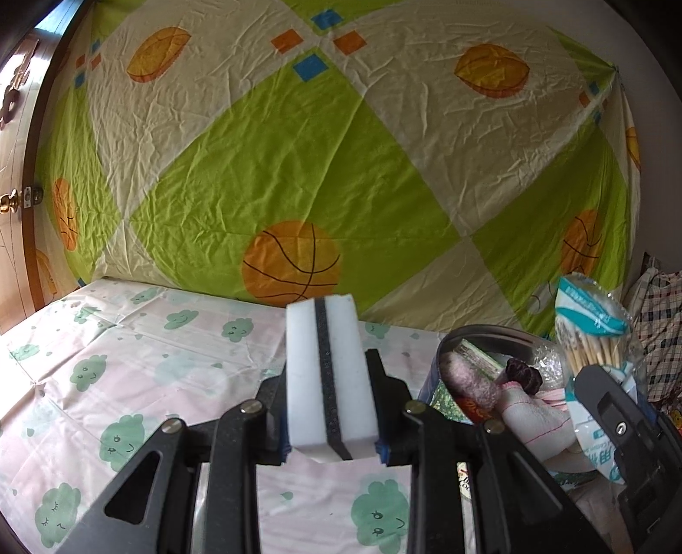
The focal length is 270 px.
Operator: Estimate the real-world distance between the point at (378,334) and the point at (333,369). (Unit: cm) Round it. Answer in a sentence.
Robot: A straight line from the point at (378,334) to the point at (333,369) would be 33 centimeters long.
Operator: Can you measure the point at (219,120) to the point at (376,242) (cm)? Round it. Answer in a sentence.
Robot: Measured in 3D, the distance from the point at (219,120) to the point at (376,242) is 29 centimeters.
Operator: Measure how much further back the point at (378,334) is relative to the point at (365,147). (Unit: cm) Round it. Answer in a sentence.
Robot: From the viewpoint, the point at (378,334) is farther than the point at (365,147) by approximately 8 centimeters.
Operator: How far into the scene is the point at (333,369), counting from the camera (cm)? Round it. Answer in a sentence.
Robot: From the viewpoint of this photo, the point at (333,369) is 8 centimeters away.
